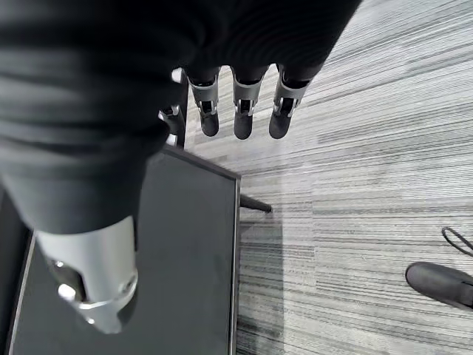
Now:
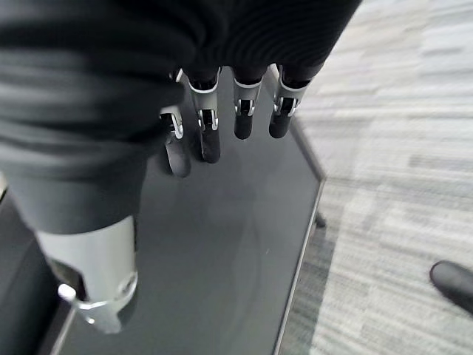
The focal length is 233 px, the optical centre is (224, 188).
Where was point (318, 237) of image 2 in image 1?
[269, 220]
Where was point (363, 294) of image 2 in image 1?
[311, 255]
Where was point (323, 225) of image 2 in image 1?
[270, 210]
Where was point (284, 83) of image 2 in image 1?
on the gripper
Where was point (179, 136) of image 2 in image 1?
hidden
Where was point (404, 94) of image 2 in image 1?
hidden
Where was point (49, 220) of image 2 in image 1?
on the gripper
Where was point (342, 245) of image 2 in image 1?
[287, 221]
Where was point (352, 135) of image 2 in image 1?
hidden
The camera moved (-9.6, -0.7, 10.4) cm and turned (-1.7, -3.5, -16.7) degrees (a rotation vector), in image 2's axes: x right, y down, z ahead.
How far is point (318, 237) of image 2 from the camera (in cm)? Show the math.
Match in image 1: (269, 220)
Lens distortion: small
With the camera's turn undone = (269, 220) rotated by (1.7, 3.5, 16.7) degrees = (273, 227)
Disparity in x = 273 - 318 = -45 px
Pixels from centre = 273 - 224 = 49 px
Depth = (focal length * move right - pixels from centre * move ahead) / disparity = (233 * (-9.6) - 49 * 10.4) / (-45) = (-2236.8 - 509.6) / (-45) = -2746.4 / (-45) = 61.0 cm
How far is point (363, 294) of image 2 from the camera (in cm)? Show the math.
Match in image 1: (311, 255)
Lens distortion: small
With the camera's turn undone = (311, 255) rotated by (1.7, 3.5, 16.7) degrees = (304, 273)
Disparity in x = 304 - 363 = -59 px
Pixels from centre = 304 - 224 = 80 px
Depth = (focal length * move right - pixels from centre * move ahead) / disparity = (233 * (-9.6) - 80 * 10.4) / (-59) = (-2236.8 - 832) / (-59) = -3068.8 / (-59) = 52.0 cm
